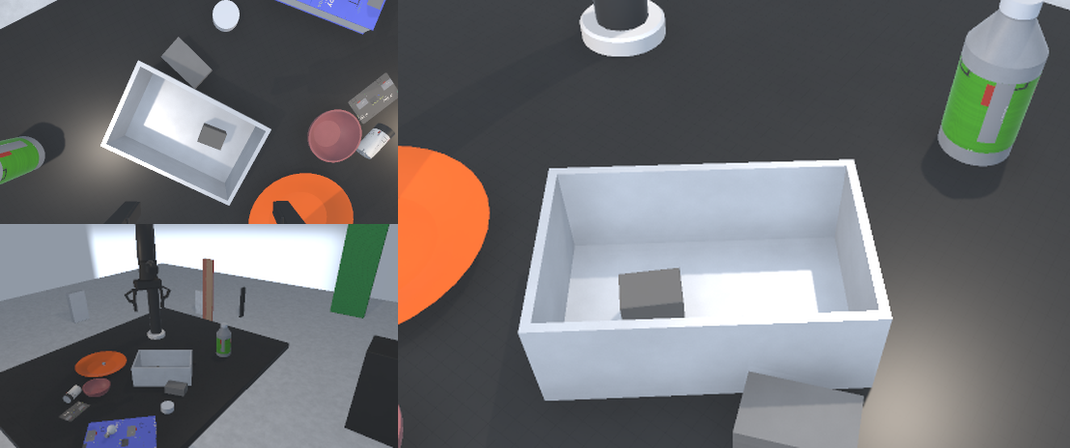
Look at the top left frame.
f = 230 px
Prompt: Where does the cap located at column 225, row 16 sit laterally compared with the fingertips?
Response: Looks like 2.0 centimeters right.

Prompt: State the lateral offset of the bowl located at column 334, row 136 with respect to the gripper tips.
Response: Maybe 22.7 centimeters right.

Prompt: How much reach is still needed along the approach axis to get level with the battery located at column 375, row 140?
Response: 26.2 centimeters in the pointing direction.

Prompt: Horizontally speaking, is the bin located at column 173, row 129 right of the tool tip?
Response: No.

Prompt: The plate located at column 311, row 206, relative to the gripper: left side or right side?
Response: Right, no doubt.

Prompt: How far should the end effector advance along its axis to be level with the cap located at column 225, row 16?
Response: That'd be 27.4 centimeters.

